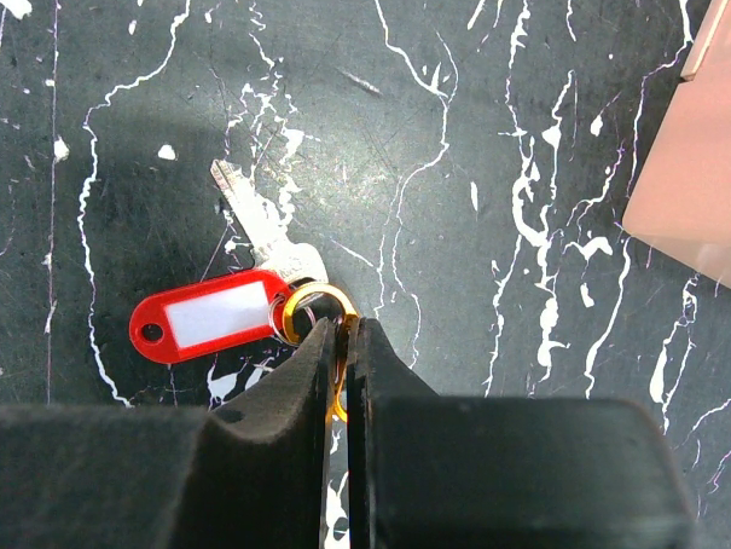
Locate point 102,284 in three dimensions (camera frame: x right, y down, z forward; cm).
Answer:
(-7.6, 0.3, 13.8)

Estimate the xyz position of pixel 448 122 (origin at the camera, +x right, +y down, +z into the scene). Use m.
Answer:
(0.029, -0.052, 0.163)

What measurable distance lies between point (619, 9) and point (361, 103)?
109mm

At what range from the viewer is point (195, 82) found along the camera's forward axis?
0.136 m

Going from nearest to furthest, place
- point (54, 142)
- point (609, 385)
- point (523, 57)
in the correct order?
point (54, 142) → point (523, 57) → point (609, 385)

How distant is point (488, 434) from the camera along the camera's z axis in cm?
3.4

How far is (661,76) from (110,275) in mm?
215

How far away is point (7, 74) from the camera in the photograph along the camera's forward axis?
122 mm

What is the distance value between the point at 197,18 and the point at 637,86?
0.536ft

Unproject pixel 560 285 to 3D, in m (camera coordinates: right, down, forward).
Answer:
(0.079, 0.005, 0.190)

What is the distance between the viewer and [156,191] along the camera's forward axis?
13.8 centimetres

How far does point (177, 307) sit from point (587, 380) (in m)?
0.169

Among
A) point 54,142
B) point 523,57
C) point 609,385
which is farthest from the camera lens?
point 609,385

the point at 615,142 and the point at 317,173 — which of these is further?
the point at 615,142

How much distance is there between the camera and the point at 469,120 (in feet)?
0.541

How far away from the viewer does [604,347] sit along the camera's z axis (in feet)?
0.670

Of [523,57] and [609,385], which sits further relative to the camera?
[609,385]

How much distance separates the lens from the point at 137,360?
0.475 ft

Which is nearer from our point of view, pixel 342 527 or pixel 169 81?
pixel 169 81

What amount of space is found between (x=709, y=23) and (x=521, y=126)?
0.309 feet

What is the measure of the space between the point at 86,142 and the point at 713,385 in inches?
11.24

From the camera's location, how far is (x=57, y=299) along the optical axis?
0.443ft

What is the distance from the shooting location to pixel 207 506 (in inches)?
1.39
